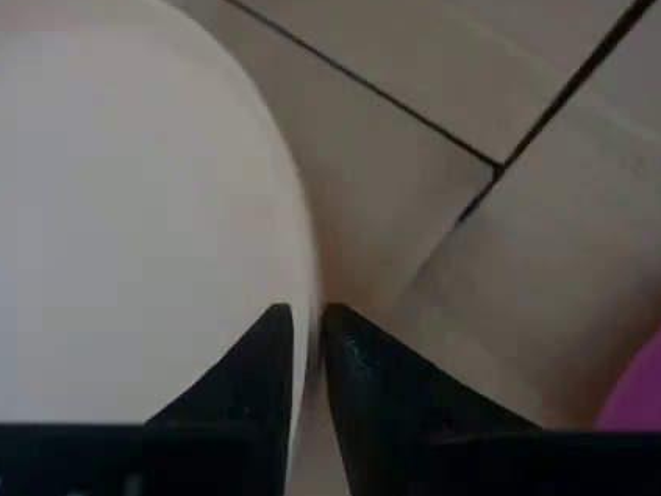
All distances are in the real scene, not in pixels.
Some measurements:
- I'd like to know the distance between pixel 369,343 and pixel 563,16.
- 16.8 cm
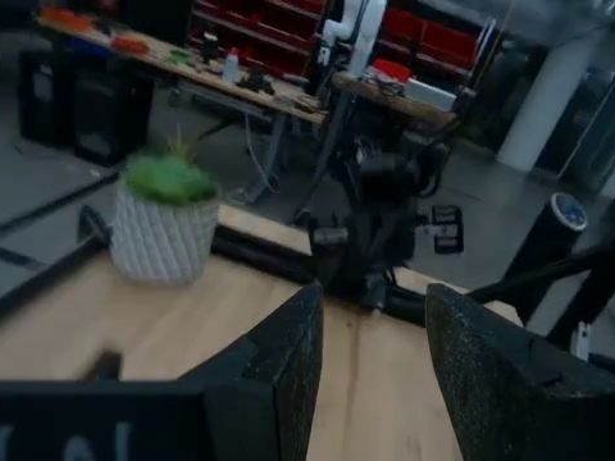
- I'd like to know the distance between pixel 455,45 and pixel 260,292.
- 397.9 cm
